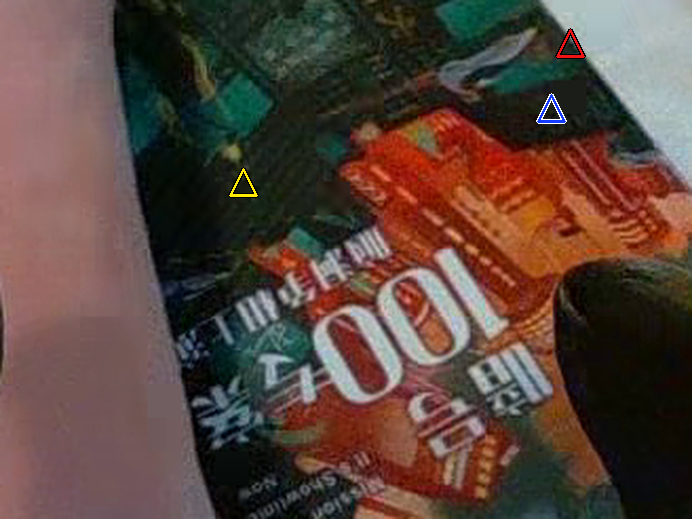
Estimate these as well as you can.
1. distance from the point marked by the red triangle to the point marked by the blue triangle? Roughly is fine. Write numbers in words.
two centimetres
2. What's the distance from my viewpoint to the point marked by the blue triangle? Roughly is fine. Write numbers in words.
twenty-two centimetres
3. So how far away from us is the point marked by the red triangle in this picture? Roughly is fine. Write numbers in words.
twenty-three centimetres
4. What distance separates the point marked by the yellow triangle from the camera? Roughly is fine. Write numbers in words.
twenty-two centimetres
